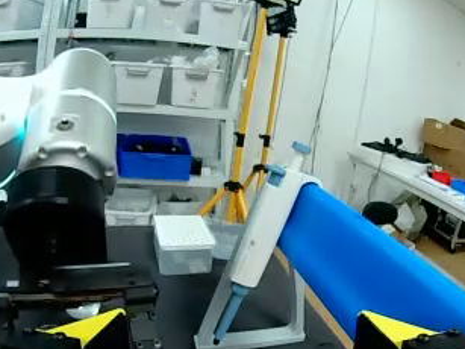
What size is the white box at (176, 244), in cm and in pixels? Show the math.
True size ≈ 10.8 cm
Opposite edges: (155, 246), (214, 243)
Size in the image = √((214 - 155)² + (246 - 243)²) = 59 px
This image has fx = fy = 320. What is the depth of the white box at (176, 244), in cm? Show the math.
Depth = focal length × true size / size in the image = 320 × 10.8 / 59 = 58.6 cm
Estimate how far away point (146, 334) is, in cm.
19.5
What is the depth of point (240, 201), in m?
1.89
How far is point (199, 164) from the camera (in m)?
1.95
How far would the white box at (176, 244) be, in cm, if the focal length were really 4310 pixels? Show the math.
Depth = focal length × true size / size in the image = 4310 × 10.8 / 59 = 788.9 cm
